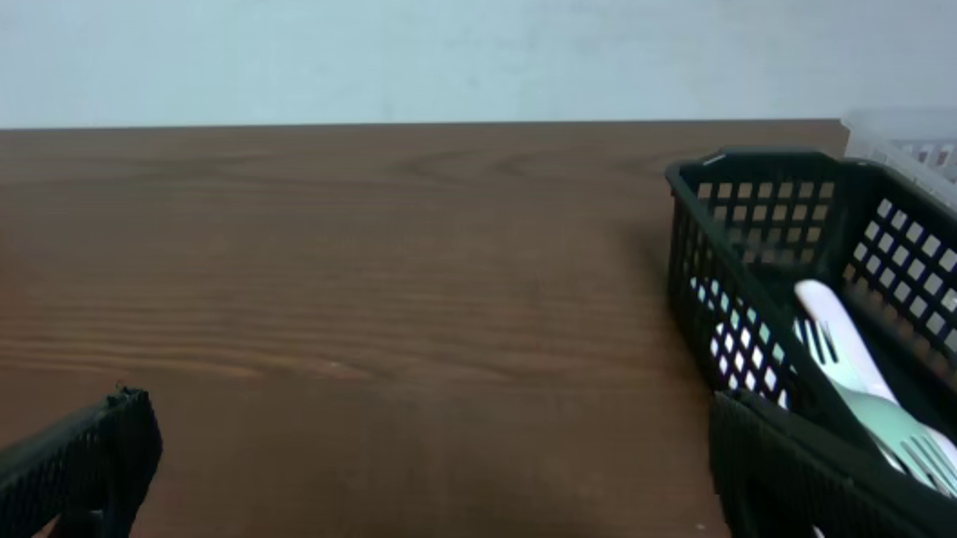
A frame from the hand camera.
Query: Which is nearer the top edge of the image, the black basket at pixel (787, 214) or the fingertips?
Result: The black basket at pixel (787, 214) is closer to the top edge than the fingertips.
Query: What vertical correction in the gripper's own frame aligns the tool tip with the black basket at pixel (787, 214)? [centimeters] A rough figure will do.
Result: Move the gripper 9 cm down.
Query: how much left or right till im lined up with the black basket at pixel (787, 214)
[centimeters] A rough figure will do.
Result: From here, 22 cm right.
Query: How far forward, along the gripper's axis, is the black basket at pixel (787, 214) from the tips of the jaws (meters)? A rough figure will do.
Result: Approx. 0.25 m.
